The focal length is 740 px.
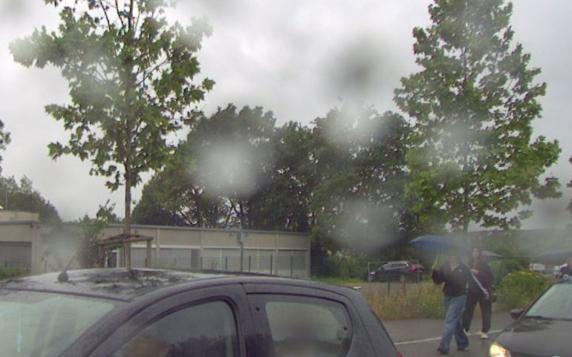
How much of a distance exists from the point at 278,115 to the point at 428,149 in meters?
59.4

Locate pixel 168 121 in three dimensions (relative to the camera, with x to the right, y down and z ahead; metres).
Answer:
(-2.05, -0.98, 12.91)

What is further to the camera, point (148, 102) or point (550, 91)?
point (550, 91)

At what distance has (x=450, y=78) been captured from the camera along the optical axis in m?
21.2

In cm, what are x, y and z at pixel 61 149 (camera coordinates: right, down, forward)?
(-358, -49, 1151)

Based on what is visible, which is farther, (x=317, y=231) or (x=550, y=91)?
(x=317, y=231)

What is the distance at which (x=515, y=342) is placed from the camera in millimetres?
7836

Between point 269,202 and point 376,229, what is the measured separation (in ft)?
41.2

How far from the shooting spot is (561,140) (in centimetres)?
2243

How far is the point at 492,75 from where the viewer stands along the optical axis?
71.8 feet

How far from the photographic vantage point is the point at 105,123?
38.8 ft

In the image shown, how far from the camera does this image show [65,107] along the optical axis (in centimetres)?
1300

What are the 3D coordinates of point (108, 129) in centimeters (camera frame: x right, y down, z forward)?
(-330, -91, 1361)

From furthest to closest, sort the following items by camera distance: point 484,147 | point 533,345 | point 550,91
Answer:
1. point 550,91
2. point 484,147
3. point 533,345

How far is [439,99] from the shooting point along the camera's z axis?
21.3 m

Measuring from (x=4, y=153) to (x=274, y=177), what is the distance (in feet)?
128

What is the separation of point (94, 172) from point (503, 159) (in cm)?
1323

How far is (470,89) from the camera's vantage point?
22097 mm

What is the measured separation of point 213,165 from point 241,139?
5171mm

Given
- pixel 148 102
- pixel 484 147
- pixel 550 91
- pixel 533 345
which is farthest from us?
pixel 550 91

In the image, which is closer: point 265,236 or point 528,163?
point 528,163

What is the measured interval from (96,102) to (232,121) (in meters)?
64.5

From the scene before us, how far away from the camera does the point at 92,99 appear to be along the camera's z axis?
430 inches
